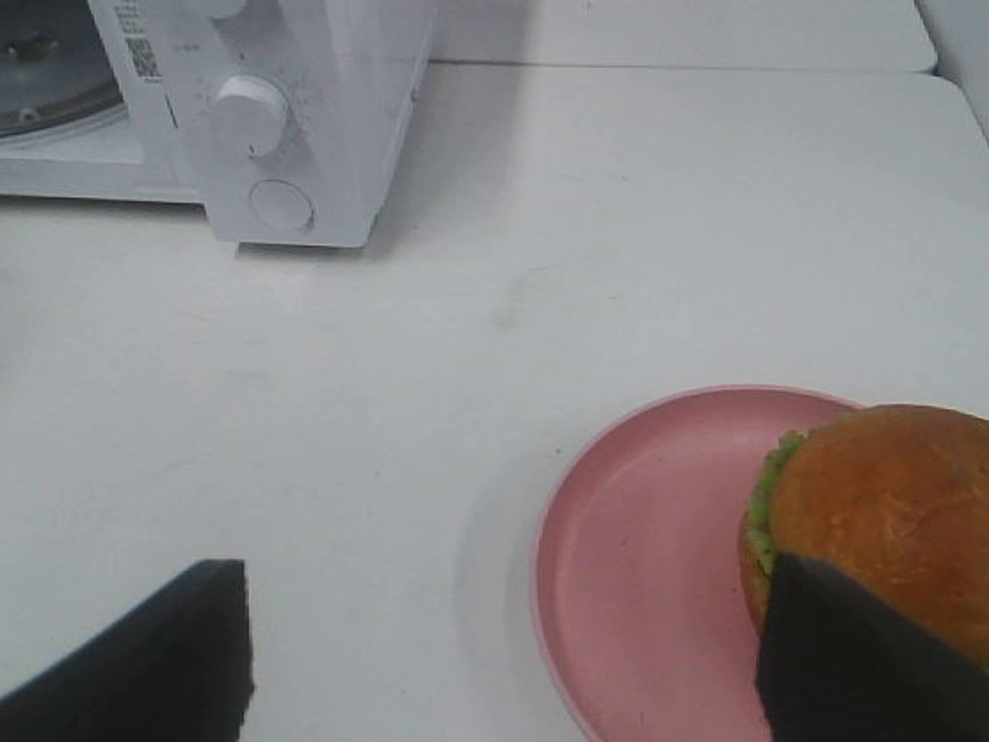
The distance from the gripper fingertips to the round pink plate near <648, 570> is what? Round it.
11 in.
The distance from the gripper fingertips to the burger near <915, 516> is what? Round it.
9 in.
